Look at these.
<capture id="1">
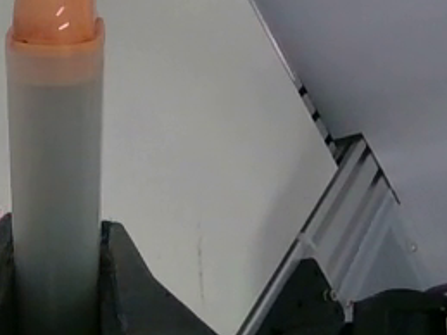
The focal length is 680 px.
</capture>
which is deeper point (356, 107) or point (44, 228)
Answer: point (356, 107)
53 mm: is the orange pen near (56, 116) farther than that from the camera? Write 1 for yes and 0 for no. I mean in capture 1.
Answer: 1
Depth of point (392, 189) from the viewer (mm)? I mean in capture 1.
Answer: 774 mm
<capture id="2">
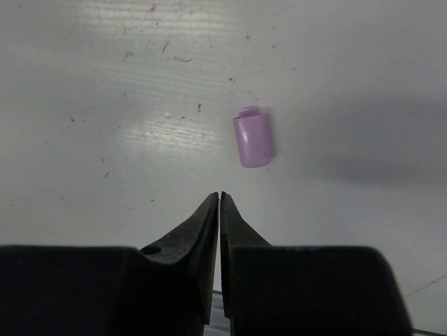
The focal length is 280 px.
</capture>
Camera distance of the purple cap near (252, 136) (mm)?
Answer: 204 mm
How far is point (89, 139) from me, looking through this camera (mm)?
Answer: 244 mm
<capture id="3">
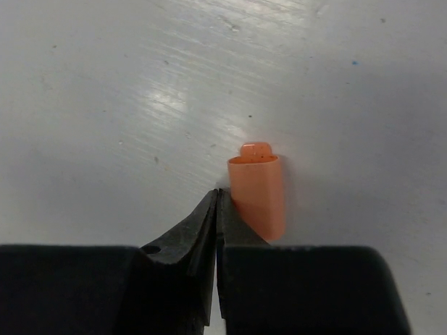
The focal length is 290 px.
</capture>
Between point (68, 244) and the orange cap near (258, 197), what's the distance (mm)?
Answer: 146 mm
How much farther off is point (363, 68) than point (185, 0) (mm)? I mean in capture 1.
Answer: 141 mm
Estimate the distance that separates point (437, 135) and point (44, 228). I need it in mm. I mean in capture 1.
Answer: 659 mm
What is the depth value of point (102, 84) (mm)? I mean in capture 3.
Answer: 149 mm
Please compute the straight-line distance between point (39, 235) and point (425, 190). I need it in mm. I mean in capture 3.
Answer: 237 mm
